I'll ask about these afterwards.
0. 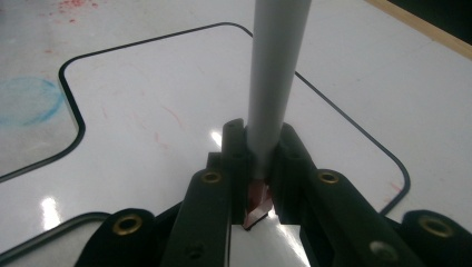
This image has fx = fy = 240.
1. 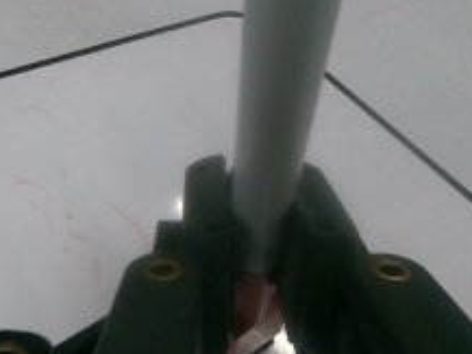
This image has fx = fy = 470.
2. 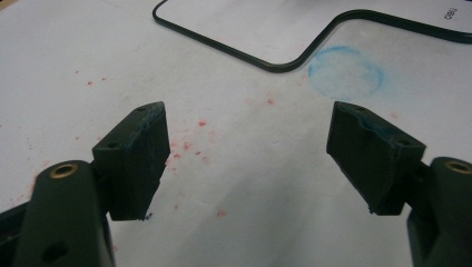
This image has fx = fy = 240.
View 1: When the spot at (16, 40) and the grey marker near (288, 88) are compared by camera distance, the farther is the spot at (16, 40).
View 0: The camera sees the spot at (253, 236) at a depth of 117 mm.
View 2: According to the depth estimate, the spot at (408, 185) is 75 mm from the camera.
